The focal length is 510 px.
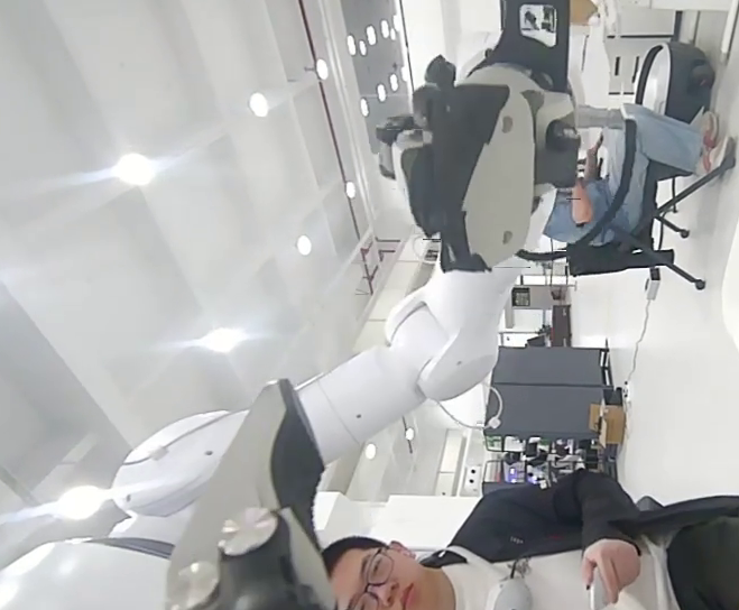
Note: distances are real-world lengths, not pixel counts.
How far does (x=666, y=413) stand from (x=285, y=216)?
445.4 cm

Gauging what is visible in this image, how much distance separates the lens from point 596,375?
13.856 ft

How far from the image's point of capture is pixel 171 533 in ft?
1.65

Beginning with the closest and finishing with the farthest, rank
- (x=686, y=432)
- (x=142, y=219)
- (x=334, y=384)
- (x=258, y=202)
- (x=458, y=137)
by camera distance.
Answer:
(x=458, y=137), (x=334, y=384), (x=686, y=432), (x=142, y=219), (x=258, y=202)

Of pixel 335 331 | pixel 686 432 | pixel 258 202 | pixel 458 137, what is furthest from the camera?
pixel 335 331

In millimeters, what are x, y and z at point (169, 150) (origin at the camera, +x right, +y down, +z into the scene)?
(-1506, -1240, 5064)

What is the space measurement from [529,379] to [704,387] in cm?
229.0

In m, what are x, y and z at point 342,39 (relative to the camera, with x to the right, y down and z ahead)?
(-0.187, -3.064, 6.537)

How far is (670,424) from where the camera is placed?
9.149 feet

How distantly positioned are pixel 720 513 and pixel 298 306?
5450 mm

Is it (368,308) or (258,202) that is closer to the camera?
(258,202)

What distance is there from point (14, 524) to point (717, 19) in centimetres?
554.6

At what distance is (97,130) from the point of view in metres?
4.79

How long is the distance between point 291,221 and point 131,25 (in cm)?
192.1

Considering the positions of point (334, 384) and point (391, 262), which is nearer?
point (334, 384)

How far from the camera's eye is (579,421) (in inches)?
165.00

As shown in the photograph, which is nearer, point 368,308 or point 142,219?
point 142,219

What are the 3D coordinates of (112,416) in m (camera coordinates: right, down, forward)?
(-1.833, 0.901, 4.642)

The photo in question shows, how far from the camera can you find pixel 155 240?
5.02 metres

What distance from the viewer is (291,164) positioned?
6.10 metres

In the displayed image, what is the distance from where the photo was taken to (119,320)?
4.76m

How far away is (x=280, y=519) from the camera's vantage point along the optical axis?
8.6 centimetres

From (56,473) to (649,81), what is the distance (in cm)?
492.9
